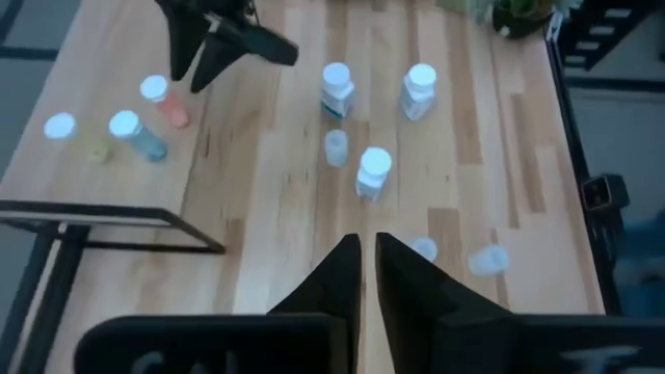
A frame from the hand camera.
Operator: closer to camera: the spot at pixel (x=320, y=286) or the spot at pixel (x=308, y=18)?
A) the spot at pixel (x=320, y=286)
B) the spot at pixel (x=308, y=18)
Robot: A
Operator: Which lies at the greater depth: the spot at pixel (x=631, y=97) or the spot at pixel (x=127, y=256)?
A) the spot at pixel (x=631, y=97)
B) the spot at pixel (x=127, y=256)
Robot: A
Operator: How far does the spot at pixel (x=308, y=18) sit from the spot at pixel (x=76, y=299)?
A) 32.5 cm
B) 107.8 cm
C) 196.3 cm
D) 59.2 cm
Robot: D
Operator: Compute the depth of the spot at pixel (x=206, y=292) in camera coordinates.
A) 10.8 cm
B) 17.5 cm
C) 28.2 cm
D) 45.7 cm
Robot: D
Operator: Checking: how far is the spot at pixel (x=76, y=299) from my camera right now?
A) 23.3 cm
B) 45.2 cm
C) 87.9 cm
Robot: B
